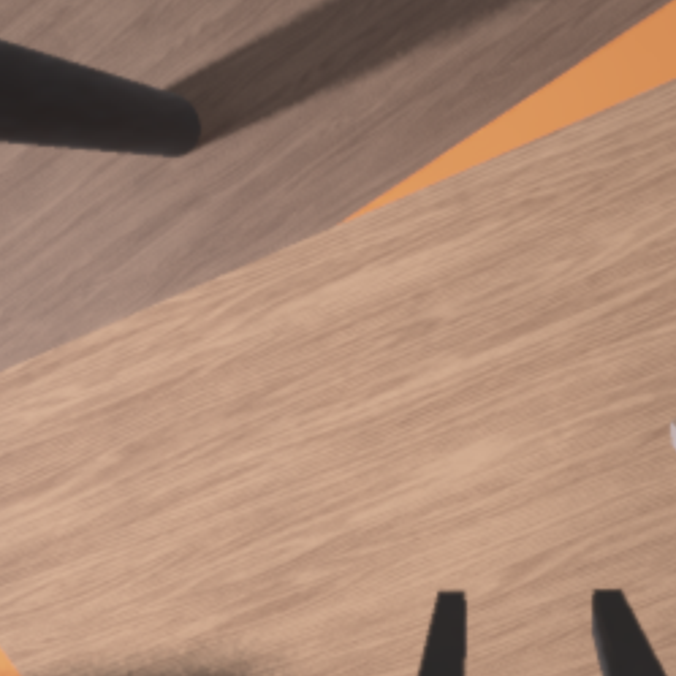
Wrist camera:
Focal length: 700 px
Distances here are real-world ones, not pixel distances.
As the crow flies, the point at (441, 294) to the point at (381, 25) is seven hundred seventy millimetres.
Going straight from the point at (44, 601) to the point at (536, 99) covers four hundred thirty-two millimetres.
When the point at (536, 99) and the point at (528, 74) are compared by distance to the camera, the closer is the point at (536, 99).
The point at (490, 12) appears at a camera distance of one thousand eleven millimetres.
Along the camera's viewing axis, the point at (441, 294) is three hundred ninety-five millimetres out.
Between the point at (44, 601) and the point at (381, 25), the one more in the foreground is the point at (44, 601).
